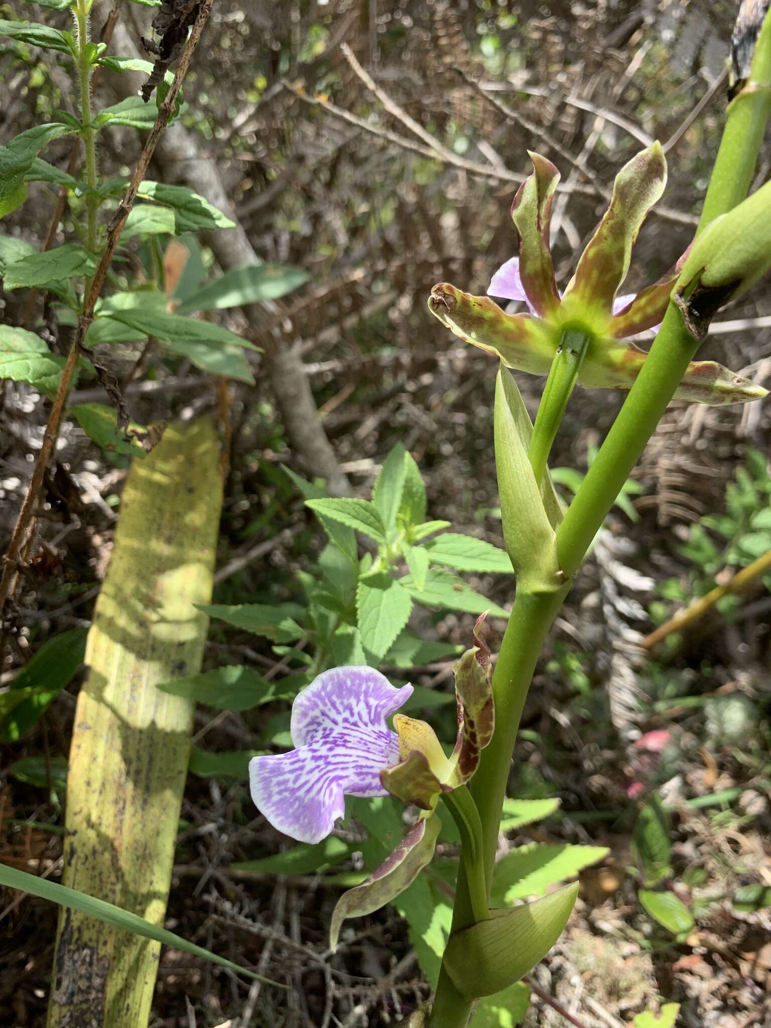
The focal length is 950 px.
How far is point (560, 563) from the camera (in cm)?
18.7
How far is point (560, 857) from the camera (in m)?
0.268
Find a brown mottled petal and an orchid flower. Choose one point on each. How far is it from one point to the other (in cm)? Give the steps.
Brown mottled petal: pixel (619, 231), depth ≈ 19.5 cm
Orchid flower: pixel (372, 767), depth ≈ 19.2 cm
Difference in the image plane ≈ 12.1 cm
Depth difference = 19.5 - 19.2 = 0.3 cm
Straight-line distance = sqrt(difference in the image plane^2 + depth difference^2) = sqrt(12.1^2 + 0.3^2) = 12.1 cm
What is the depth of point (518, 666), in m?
0.191
